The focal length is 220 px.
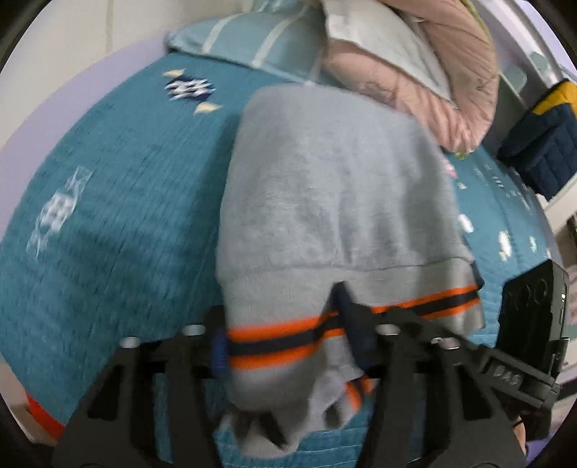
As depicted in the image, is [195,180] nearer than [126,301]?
No

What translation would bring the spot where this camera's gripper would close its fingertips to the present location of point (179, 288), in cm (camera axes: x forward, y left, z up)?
(0.0, 7.3, -0.3)

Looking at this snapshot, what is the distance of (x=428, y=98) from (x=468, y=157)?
34.6 cm

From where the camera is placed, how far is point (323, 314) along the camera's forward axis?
9.5 cm

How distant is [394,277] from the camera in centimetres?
12.9

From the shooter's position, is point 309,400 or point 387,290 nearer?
point 309,400

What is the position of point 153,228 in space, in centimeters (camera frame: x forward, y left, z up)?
(14.4, 10.2, 0.3)

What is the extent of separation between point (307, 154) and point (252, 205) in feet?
0.169

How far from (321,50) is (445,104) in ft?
0.941

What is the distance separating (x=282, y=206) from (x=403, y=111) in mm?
400

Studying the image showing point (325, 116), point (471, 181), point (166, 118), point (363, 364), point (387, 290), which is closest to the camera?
point (363, 364)

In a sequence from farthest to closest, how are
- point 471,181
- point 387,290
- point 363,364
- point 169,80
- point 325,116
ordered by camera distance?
point 471,181 → point 169,80 → point 325,116 → point 387,290 → point 363,364

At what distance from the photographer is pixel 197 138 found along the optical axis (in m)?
0.201

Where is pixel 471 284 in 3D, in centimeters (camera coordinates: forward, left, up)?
(10.2, -11.6, -3.4)

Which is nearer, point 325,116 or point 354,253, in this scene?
point 354,253

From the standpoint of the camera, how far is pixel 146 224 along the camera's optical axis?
0.143m

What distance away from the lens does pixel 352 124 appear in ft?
0.538

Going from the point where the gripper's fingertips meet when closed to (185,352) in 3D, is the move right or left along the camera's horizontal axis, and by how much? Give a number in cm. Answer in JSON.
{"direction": "left", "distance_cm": 3.6}

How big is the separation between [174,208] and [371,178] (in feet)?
0.503

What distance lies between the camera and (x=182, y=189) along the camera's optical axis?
0.551 feet

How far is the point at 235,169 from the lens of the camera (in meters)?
0.136

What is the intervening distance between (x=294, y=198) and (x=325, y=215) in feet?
0.065

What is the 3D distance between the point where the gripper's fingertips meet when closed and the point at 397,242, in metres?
0.079

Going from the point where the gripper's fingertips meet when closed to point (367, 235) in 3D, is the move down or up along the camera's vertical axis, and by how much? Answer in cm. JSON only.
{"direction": "up", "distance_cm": 3.2}

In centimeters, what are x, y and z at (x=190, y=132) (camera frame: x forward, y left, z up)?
(20.3, 10.6, 10.7)

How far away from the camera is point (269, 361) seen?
7.9cm

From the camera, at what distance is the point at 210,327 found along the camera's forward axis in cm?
7.9
